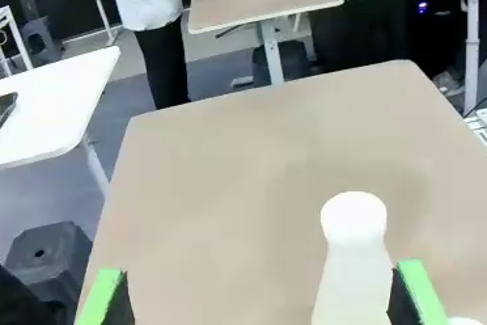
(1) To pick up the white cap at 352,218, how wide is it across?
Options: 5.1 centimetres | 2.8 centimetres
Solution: 5.1 centimetres
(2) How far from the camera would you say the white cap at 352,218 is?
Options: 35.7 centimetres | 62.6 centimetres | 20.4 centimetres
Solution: 35.7 centimetres
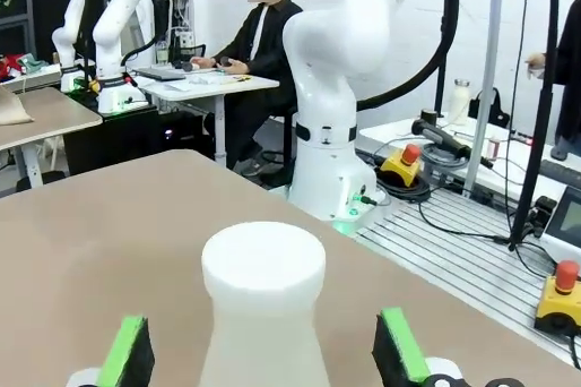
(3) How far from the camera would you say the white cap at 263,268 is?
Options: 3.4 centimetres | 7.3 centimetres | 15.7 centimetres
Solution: 15.7 centimetres
